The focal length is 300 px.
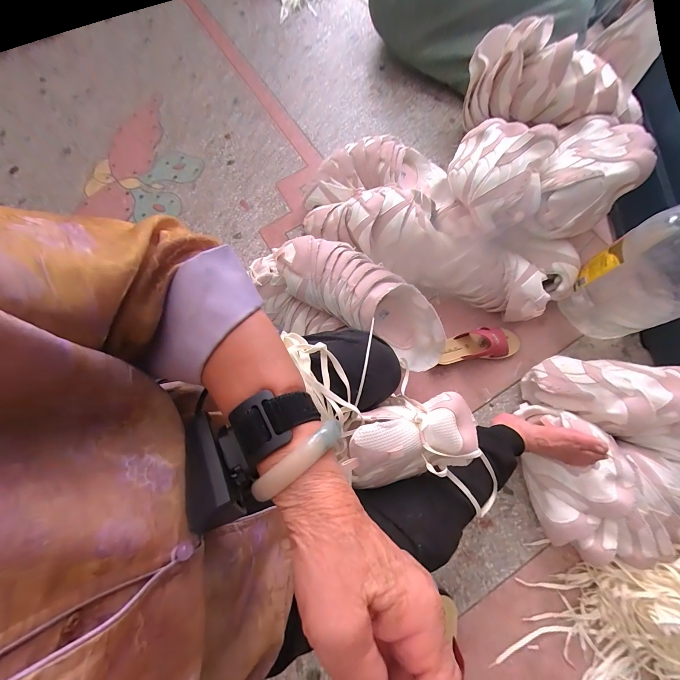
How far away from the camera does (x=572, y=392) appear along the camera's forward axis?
638 mm

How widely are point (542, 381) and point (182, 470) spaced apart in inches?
28.70

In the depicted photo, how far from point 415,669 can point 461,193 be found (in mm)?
841

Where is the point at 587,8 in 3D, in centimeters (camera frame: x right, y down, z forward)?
(72.4, -97.2, 88.0)

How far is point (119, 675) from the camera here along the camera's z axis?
143 mm

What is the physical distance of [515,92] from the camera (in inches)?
30.21

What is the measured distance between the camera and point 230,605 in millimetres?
252

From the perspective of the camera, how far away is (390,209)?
0.70 m

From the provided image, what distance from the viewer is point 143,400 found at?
0.678 ft

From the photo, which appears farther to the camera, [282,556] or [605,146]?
[605,146]

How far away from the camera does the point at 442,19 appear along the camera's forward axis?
0.93m

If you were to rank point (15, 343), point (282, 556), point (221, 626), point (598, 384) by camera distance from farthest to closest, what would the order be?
1. point (598, 384)
2. point (282, 556)
3. point (221, 626)
4. point (15, 343)

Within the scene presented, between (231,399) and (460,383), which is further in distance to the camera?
(460,383)

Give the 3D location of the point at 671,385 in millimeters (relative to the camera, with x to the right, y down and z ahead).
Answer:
(652, 89, 592)

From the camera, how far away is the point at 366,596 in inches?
5.10

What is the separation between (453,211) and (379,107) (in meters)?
0.54

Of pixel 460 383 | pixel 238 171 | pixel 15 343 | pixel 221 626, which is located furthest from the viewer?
pixel 238 171

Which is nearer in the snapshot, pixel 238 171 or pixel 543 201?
pixel 543 201

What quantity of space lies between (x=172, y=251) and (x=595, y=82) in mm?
968

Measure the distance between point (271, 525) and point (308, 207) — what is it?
78.0 centimetres

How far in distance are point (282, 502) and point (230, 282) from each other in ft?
0.47

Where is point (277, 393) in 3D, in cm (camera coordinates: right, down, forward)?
(-3.8, 3.3, 18.5)

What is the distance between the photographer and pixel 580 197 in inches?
25.31
